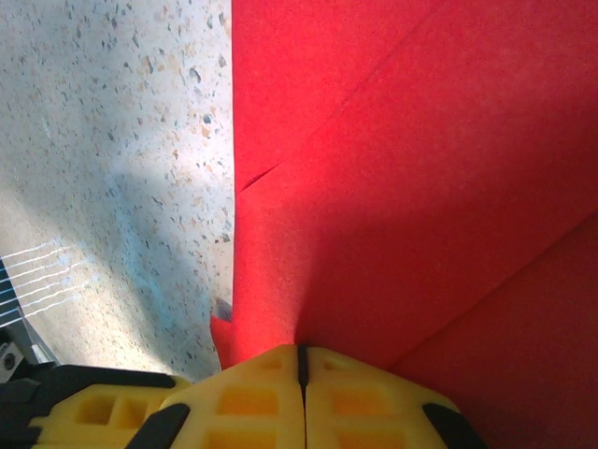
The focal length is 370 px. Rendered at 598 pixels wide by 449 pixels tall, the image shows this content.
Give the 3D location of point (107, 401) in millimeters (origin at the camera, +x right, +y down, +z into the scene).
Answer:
(-61, 55, 115)

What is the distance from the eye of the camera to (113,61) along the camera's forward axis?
4.49 inches

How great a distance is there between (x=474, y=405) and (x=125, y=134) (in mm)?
126

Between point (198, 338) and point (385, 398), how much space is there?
0.296ft

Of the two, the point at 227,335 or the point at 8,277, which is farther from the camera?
the point at 8,277

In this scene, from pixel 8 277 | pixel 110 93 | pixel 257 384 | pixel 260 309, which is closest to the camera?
pixel 257 384

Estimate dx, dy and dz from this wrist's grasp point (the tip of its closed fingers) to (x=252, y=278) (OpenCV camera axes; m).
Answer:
(-0.014, -0.022, 0.002)

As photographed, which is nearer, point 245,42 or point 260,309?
point 245,42

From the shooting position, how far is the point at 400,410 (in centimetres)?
6.1

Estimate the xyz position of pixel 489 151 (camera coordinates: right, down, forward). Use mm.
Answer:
(26, -11, 50)

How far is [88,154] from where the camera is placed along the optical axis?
0.510ft

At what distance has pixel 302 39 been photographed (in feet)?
0.21

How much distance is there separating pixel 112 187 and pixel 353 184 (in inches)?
4.70

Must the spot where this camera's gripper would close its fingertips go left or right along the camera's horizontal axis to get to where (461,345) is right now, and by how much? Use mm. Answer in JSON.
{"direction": "right", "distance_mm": 26}

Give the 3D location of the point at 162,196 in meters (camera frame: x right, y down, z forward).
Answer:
(-0.046, -0.010, 0.121)

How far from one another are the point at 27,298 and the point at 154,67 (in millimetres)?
517

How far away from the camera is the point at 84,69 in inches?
5.15

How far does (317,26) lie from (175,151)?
2.37 inches

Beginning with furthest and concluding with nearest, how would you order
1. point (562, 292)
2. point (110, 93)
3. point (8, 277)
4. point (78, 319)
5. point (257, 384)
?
point (8, 277) > point (78, 319) > point (110, 93) > point (257, 384) > point (562, 292)

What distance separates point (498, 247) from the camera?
0.174 feet

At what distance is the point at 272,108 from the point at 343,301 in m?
0.04

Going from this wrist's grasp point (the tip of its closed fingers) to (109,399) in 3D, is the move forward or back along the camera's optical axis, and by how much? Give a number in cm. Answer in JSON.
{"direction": "forward", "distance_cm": 2.2}

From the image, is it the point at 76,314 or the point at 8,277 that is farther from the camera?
the point at 8,277

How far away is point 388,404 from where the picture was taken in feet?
0.21

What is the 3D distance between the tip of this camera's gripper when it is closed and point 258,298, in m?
0.02

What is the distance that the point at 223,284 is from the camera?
0.11 m

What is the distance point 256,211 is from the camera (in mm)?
86
